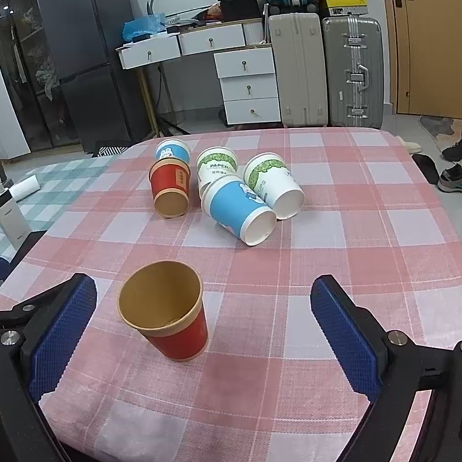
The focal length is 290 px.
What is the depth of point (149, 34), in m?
1.80
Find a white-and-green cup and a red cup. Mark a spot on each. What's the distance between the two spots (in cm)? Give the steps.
White-and-green cup: pixel (268, 176), depth ~ 39.9 cm
Red cup: pixel (168, 174), depth ~ 46.5 cm
Offset in the image plane ~ 15.1 cm
Depth offset = 46.5 - 39.9 = 6.6 cm
Straight-line distance = sqrt(offset in the image plane**2 + depth offset**2) = sqrt(15.1**2 + 6.6**2) = 16.5 cm
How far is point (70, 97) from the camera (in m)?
2.14
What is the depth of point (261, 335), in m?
0.26
